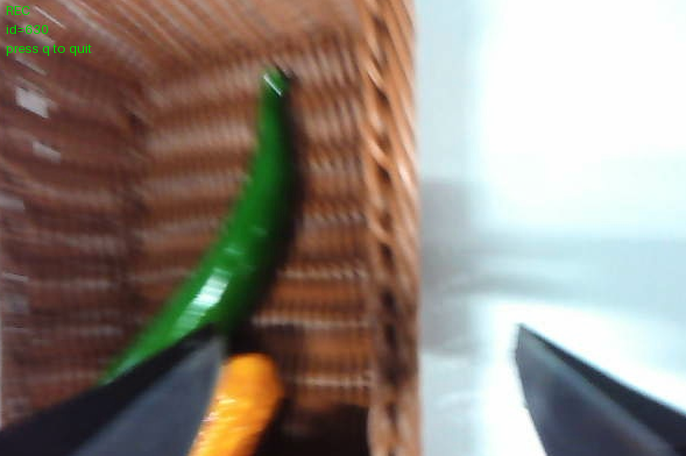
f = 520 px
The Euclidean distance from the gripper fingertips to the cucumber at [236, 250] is 0.080 meters.
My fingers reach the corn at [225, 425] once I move 0.047 meters left, 0.050 meters down and 0.025 meters forward.
